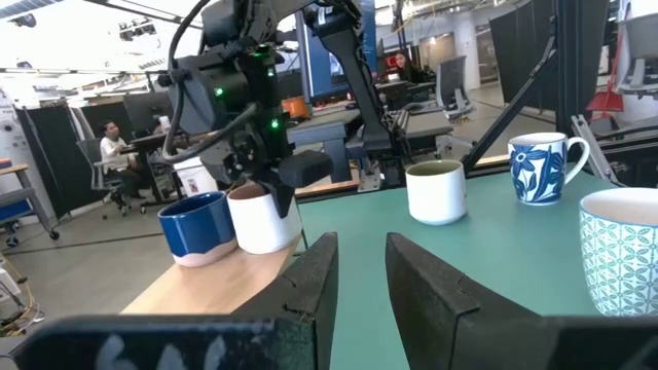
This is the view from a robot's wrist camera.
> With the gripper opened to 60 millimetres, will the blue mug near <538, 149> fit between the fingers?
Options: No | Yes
No
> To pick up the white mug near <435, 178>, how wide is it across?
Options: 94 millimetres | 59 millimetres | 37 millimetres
94 millimetres
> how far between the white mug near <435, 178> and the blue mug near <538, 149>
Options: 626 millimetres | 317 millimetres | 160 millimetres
160 millimetres
